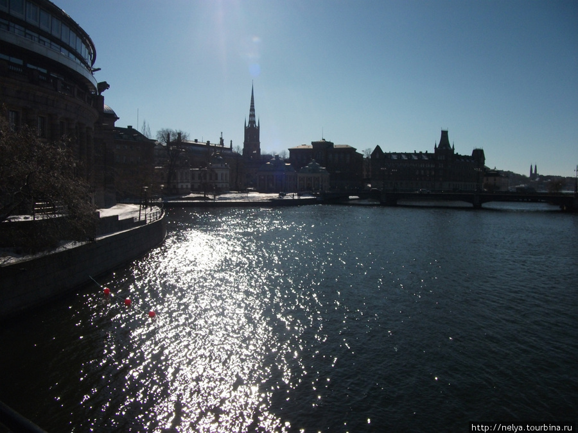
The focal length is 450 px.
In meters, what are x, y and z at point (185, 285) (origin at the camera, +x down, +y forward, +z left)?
(4.29, 27.92, 6.47)

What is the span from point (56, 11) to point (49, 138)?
14497 mm

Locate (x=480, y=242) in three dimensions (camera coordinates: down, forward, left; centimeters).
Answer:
(291, 4944, -2111)

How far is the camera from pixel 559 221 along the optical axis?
76500mm

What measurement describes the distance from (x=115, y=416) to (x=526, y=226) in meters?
69.2

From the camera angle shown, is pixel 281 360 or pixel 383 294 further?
pixel 383 294

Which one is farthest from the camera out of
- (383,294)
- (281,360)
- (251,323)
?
(383,294)

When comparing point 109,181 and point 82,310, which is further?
point 109,181

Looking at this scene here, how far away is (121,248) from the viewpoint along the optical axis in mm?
31234

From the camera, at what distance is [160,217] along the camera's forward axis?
1866 inches

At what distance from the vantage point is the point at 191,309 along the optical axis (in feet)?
75.2

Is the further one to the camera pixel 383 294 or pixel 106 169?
pixel 106 169

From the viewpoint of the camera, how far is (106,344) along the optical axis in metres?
18.0

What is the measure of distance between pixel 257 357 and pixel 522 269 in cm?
2584

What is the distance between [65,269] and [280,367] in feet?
44.3

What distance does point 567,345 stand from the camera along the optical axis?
18750 millimetres

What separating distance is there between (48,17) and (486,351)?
4552 centimetres

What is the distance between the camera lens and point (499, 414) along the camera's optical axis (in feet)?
44.3

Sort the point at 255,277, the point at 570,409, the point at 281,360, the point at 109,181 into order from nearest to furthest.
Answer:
the point at 570,409 < the point at 281,360 < the point at 255,277 < the point at 109,181

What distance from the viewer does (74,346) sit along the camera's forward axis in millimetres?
17547

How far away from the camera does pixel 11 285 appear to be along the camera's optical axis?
19047mm

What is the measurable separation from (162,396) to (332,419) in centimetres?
538

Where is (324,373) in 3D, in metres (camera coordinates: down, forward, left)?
(5.57, 15.92, -1.25)
